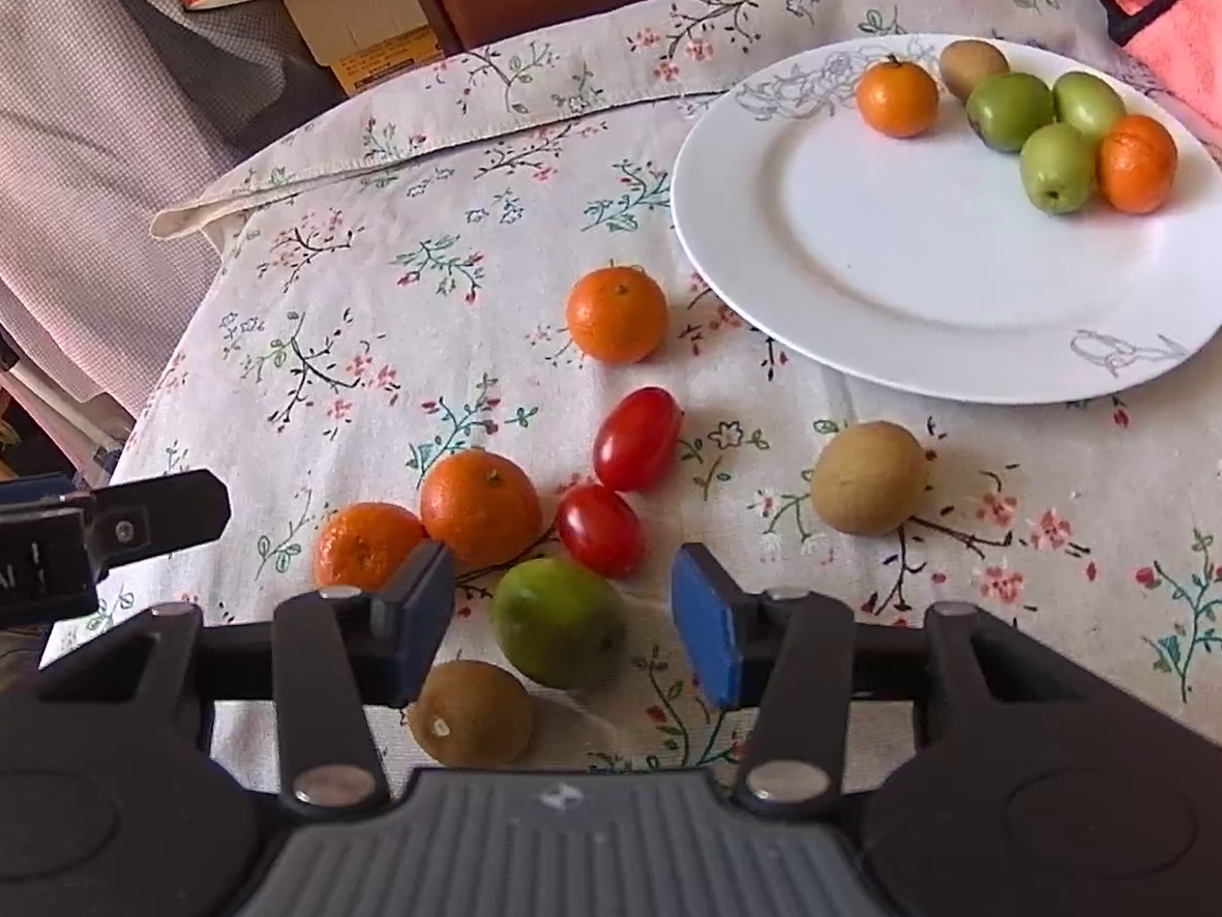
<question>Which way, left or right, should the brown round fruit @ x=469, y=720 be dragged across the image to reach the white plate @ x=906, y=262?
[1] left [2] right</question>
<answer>2</answer>
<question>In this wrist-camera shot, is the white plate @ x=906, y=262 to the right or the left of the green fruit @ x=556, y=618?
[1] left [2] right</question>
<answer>2</answer>
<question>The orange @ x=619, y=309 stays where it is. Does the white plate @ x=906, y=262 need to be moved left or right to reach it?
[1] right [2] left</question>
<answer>2</answer>
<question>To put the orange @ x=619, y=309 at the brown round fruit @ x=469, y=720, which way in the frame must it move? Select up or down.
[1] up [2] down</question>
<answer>2</answer>
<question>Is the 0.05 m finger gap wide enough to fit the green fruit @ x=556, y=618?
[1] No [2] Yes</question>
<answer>2</answer>
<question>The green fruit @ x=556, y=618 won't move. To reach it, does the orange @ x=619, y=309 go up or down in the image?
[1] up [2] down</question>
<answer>2</answer>
